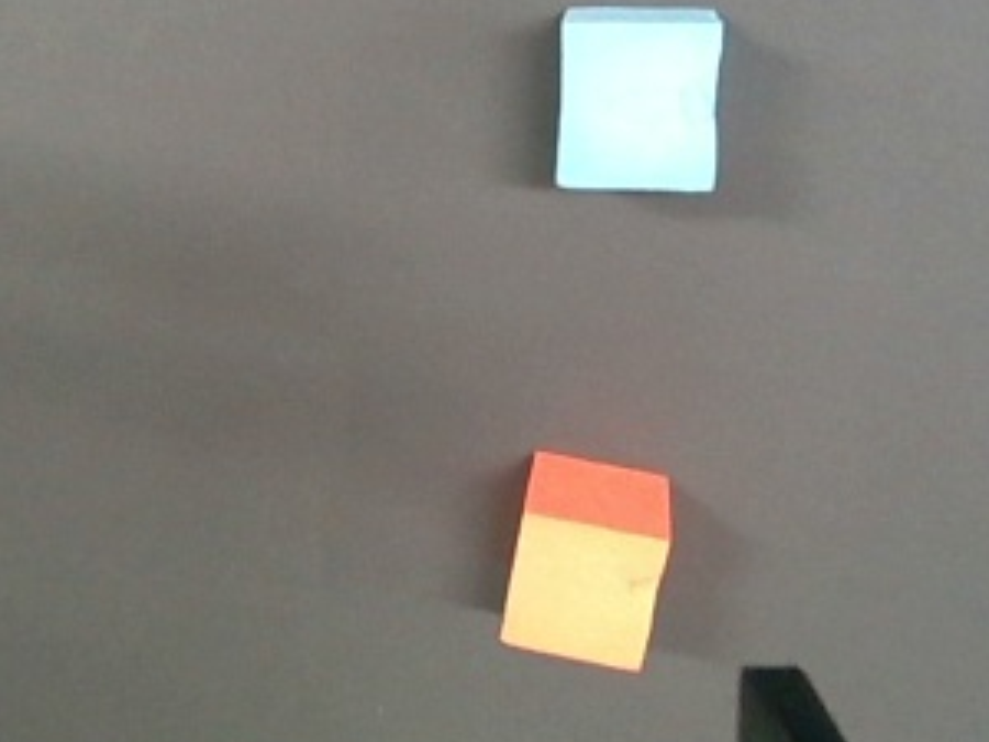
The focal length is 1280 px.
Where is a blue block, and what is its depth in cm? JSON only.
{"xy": [637, 67], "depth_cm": 46.7}
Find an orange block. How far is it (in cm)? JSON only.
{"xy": [595, 529], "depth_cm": 51.1}
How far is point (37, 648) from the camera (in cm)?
64.0
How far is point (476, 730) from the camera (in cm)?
61.3
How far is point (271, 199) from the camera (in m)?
0.559
